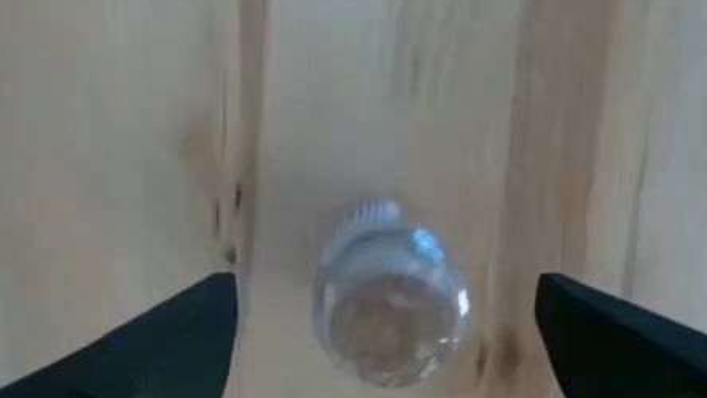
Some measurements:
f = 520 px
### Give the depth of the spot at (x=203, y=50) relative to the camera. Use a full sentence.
The distance from the camera to the spot at (x=203, y=50) is 16.3 cm.

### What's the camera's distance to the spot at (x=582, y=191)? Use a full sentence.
The camera is separated from the spot at (x=582, y=191) by 17.3 cm.

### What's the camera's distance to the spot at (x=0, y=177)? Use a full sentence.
Seen from the camera, the spot at (x=0, y=177) lies at a depth of 17.0 cm.

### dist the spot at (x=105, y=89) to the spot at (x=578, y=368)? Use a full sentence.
Between the spot at (x=105, y=89) and the spot at (x=578, y=368), the distance is 15.5 cm.

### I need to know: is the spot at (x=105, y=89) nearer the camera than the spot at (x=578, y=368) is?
No.

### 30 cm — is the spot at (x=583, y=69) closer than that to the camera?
Yes.

